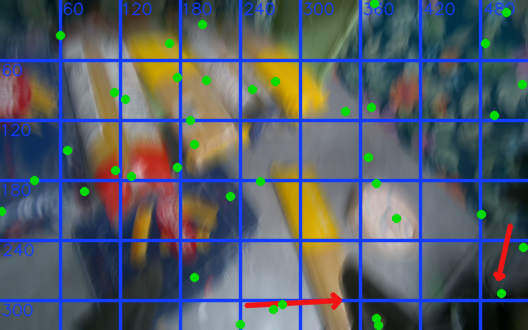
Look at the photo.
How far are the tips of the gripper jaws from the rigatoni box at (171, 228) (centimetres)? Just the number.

19

